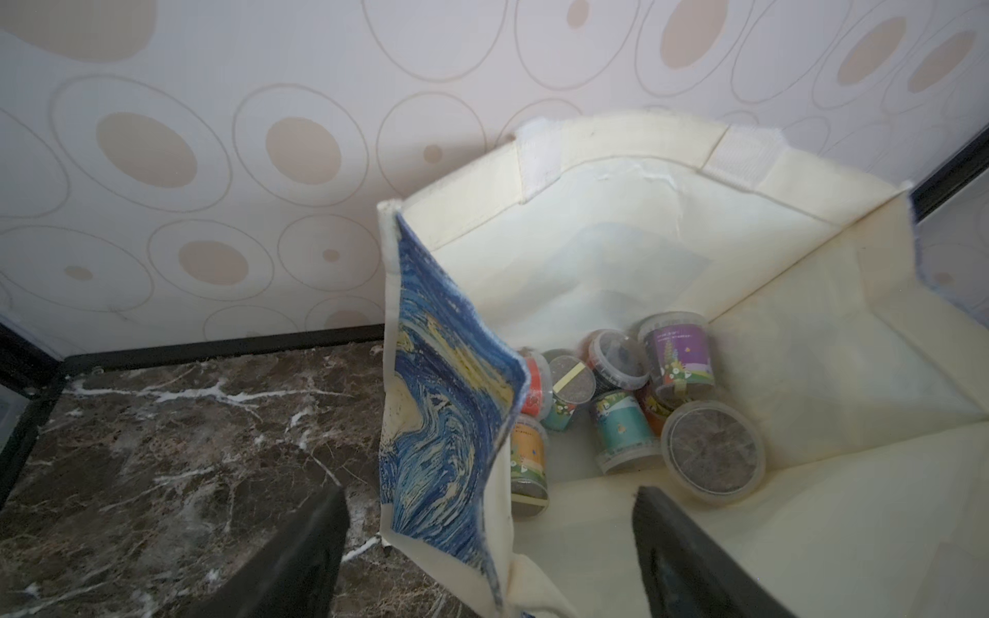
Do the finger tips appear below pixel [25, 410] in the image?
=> Yes
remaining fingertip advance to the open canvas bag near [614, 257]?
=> 225 mm
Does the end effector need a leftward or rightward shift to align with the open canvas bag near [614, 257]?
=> Right
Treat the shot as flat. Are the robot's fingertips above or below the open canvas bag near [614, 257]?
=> Below
